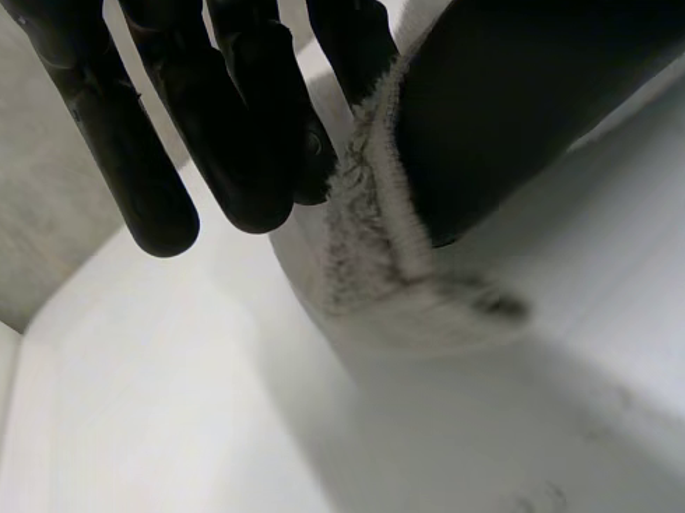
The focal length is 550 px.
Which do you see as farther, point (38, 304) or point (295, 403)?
point (38, 304)

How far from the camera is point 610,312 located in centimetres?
18.3

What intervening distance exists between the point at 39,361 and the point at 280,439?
0.385 m

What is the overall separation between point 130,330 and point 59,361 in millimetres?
112

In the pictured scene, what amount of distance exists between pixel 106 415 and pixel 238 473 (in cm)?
16.2

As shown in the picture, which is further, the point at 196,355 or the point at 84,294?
the point at 84,294

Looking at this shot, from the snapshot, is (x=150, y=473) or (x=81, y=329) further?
(x=81, y=329)

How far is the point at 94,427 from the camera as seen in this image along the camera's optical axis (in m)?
0.363

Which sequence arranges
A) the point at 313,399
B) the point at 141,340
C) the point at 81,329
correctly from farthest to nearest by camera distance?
1. the point at 81,329
2. the point at 141,340
3. the point at 313,399

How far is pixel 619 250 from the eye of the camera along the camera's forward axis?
0.194m

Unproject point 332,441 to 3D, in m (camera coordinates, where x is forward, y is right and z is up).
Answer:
(0.222, -0.004, -0.074)

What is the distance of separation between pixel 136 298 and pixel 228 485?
0.863 ft

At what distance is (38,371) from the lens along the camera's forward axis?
1.650 ft

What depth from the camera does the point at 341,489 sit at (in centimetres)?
20.4

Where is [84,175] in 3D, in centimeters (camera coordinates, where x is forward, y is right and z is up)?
(60.6, -29.2, 9.2)

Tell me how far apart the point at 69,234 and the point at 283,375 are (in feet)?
1.508

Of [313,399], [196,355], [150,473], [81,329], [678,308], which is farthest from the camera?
[81,329]

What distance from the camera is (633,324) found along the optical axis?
0.574 feet

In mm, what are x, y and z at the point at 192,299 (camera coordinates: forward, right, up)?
(393, -108, -31)

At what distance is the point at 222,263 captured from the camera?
1.309ft

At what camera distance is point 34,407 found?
45.6 centimetres

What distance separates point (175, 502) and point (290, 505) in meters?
0.077

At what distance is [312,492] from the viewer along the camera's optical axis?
0.211 meters
